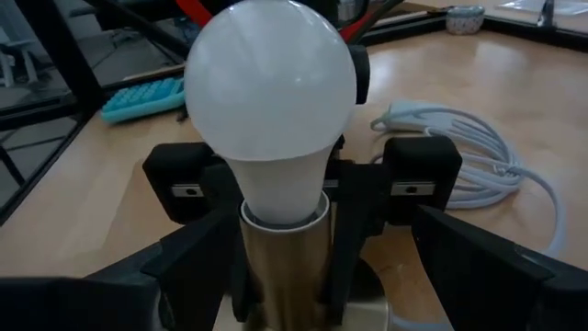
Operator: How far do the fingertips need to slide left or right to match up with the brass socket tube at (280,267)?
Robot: Left: 0.017 metres
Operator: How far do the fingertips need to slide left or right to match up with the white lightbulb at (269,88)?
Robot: Left: 0.018 metres
